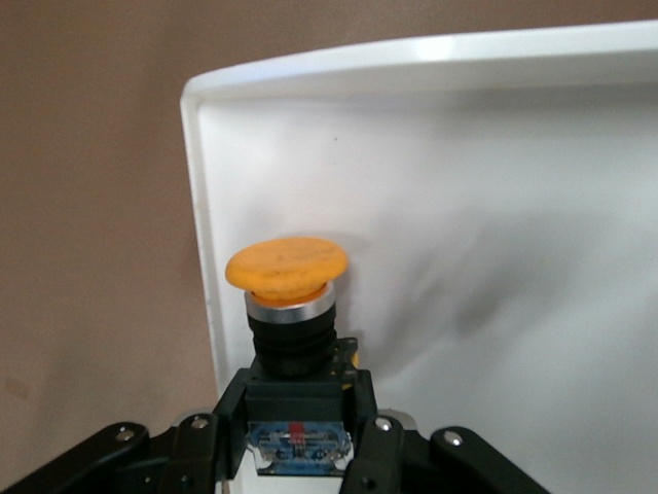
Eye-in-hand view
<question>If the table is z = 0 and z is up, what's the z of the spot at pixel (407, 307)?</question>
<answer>21 centimeters.</answer>
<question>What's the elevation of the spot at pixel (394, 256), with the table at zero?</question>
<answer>22 centimeters.</answer>
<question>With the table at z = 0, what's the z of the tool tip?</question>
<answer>23 centimeters.</answer>
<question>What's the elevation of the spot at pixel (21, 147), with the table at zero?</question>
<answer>0 centimeters.</answer>
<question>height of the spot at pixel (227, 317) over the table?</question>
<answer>22 centimeters.</answer>
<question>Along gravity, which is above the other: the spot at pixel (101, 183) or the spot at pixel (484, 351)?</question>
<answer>The spot at pixel (484, 351).</answer>
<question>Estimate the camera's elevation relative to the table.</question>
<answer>36 centimeters.</answer>
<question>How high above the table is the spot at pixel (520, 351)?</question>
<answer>21 centimeters.</answer>
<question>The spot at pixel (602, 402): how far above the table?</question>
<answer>21 centimeters.</answer>
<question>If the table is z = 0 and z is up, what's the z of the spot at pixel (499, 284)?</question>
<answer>21 centimeters.</answer>
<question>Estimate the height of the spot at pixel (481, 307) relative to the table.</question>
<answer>21 centimeters.</answer>
